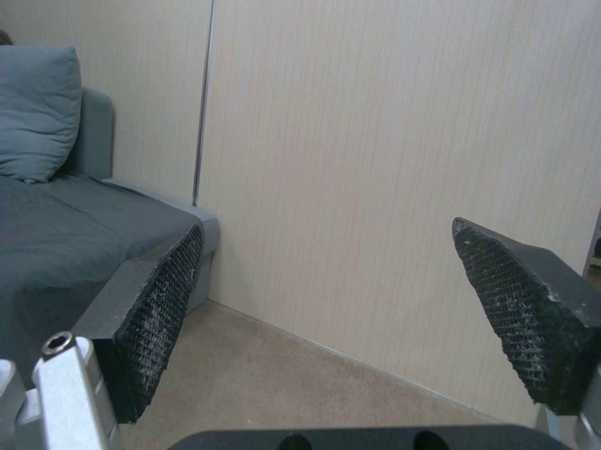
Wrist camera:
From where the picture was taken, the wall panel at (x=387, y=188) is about 0.999 m away.
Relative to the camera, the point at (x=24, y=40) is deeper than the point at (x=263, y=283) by 0.224 m.
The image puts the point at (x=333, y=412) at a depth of 0.861 m.
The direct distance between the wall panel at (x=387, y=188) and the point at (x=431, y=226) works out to 0.162 m.
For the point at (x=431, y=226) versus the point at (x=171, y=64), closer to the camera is the point at (x=431, y=226).
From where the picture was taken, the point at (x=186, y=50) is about 1.159 m away.
